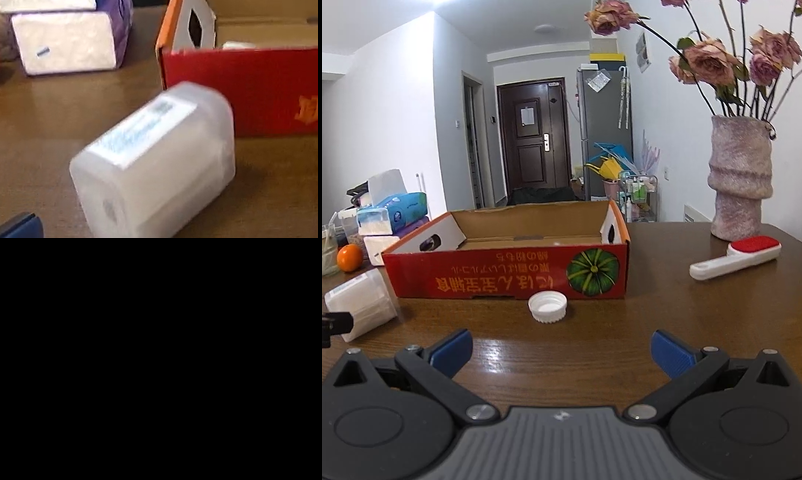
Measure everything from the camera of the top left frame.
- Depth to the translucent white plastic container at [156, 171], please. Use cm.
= 21.1
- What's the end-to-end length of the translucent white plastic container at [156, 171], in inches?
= 4.0
